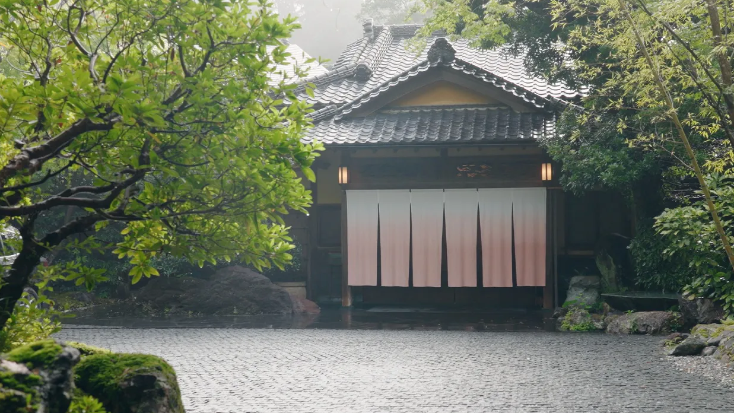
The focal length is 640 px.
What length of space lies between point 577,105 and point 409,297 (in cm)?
545

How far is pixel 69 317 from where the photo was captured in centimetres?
1235

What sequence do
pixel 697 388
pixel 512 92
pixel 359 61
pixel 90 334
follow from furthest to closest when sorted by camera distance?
1. pixel 359 61
2. pixel 512 92
3. pixel 90 334
4. pixel 697 388

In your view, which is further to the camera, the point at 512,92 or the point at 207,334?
the point at 512,92

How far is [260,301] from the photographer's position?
43.7ft

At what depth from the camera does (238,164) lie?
3576mm

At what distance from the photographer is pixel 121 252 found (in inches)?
161

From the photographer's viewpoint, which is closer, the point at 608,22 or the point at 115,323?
the point at 608,22

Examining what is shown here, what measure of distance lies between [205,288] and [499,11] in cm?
806

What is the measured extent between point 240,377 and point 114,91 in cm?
475

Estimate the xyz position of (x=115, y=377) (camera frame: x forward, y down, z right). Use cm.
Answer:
(404, 109, -160)

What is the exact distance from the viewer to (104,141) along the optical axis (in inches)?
139

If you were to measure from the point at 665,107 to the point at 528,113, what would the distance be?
407cm

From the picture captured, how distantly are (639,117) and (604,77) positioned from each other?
6.36 feet

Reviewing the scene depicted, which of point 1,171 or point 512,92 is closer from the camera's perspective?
point 1,171

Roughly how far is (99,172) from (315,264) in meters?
10.6

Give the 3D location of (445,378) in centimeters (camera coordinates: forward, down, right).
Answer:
(690, 187, 85)

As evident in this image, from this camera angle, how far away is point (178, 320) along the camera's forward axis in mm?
12194

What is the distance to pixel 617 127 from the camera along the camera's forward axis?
9414 mm

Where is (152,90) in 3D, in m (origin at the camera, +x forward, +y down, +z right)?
(3.44, -0.63, -1.16)

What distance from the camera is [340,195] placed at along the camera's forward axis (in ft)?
48.2

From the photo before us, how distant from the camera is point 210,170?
12.3 ft

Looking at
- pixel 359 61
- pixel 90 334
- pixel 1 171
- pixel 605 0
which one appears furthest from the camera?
pixel 359 61
